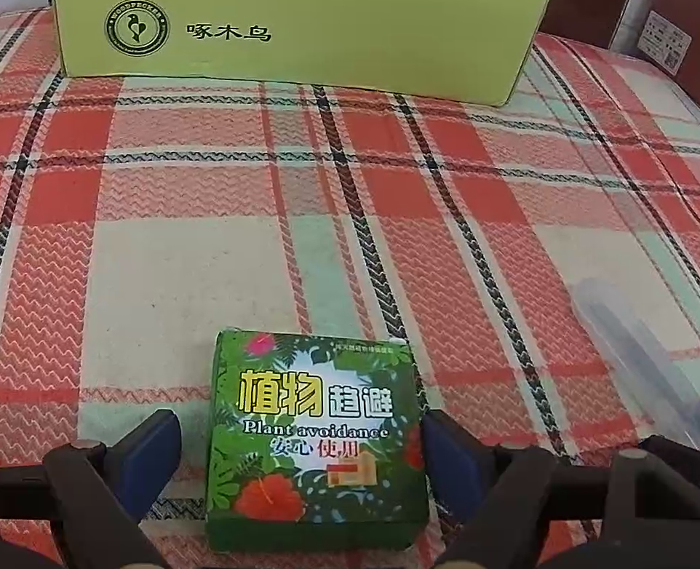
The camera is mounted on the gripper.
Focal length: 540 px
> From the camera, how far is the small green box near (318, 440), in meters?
Estimated at 0.135 m.
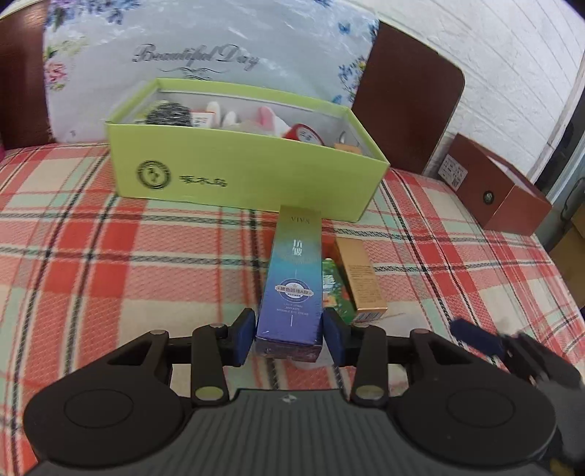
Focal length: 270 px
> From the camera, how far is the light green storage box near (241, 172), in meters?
Estimated at 0.247 m.
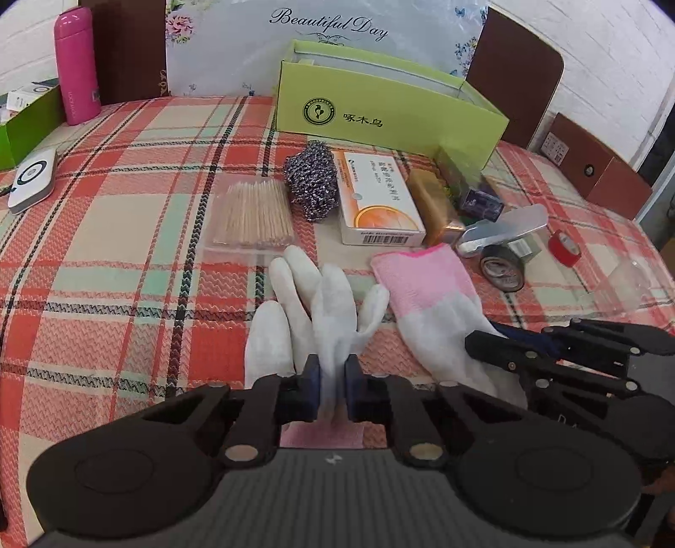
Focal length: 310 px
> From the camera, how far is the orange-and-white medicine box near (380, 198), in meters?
Estimated at 0.252 m.
